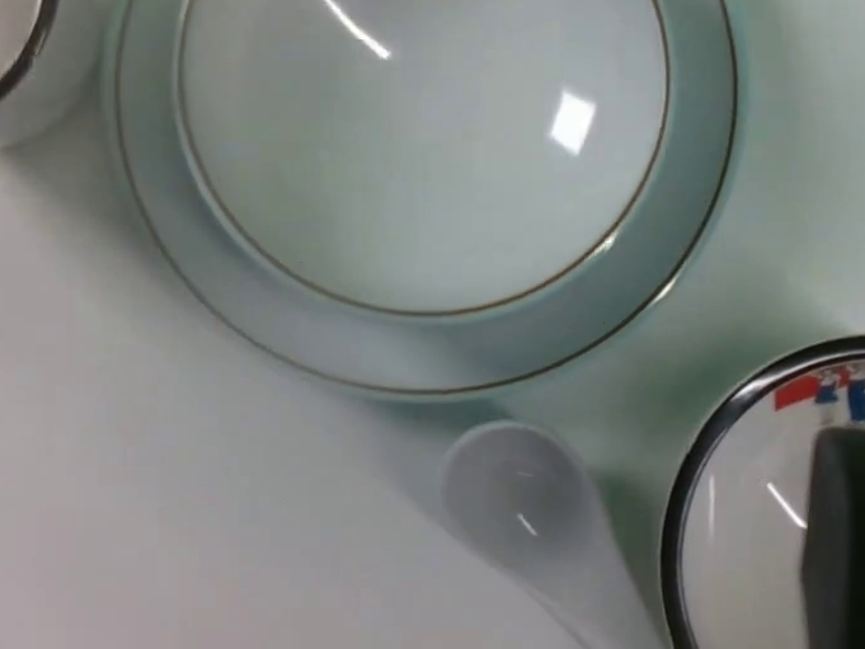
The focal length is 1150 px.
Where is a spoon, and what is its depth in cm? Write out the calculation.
Pixel: (523, 507)
Edge pixels: (456, 443), (643, 604)
Apparent size = √((643 - 456)² + (604 - 443)²) = 247 px
Real size ≈ 7.1 cm
Distance from the camera = focal length · real size / apparent size = 1150 · 7.1 / 247 = 33.1 cm
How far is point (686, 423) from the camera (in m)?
0.34
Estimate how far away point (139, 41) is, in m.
0.32
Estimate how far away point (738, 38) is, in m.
0.33
